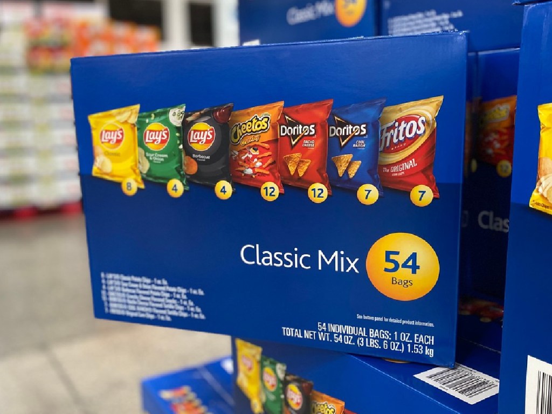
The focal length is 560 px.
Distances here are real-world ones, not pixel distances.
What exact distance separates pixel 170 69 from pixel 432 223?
360 mm

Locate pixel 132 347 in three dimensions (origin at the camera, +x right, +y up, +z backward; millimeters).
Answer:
(-433, -425, -1690)

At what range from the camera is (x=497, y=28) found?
2.46ft

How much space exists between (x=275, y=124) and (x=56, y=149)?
429 centimetres

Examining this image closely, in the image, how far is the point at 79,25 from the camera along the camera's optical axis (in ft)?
14.8

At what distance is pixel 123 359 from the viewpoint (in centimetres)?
161

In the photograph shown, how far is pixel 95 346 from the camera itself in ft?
5.65

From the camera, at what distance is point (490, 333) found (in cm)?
76

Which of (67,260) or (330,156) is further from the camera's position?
(67,260)

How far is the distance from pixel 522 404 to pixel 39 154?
14.8ft

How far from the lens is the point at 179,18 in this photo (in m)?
6.59

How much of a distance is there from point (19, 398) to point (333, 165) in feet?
3.79

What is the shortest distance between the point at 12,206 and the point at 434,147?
14.3 feet

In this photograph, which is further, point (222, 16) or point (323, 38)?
point (222, 16)

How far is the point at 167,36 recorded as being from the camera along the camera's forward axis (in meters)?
6.62

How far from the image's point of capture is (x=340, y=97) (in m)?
0.62

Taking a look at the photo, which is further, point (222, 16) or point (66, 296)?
point (222, 16)

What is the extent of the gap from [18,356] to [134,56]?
1308mm

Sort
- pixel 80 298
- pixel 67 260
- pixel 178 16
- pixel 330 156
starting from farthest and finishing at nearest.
pixel 178 16 > pixel 67 260 > pixel 80 298 > pixel 330 156

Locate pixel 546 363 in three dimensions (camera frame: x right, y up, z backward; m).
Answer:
(0.24, -0.14, -0.50)

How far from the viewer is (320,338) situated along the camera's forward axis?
2.28ft

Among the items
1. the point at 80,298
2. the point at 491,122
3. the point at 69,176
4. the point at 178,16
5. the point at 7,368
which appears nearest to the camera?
the point at 491,122

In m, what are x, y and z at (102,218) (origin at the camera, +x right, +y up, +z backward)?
(-0.24, -0.02, -0.77)
